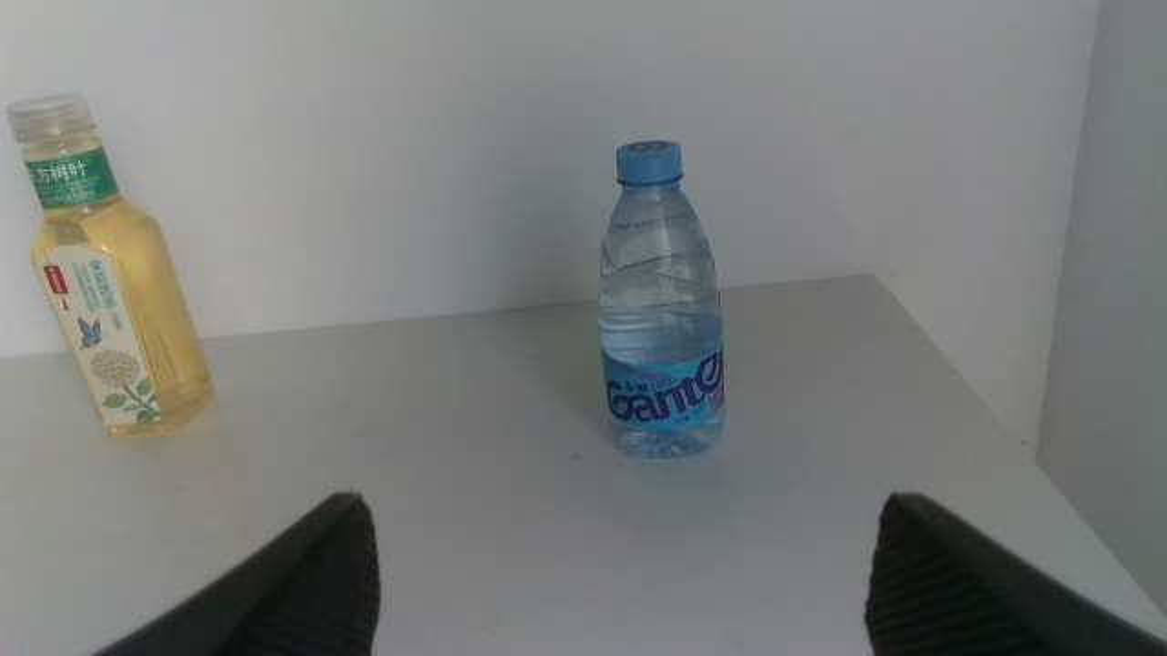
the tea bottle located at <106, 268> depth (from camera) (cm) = 47.8
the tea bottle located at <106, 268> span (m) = 0.204
